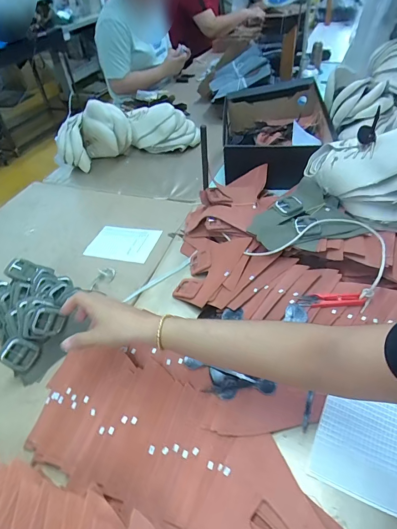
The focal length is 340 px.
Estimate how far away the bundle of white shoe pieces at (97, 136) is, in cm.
101.7
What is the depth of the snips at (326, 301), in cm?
55.6
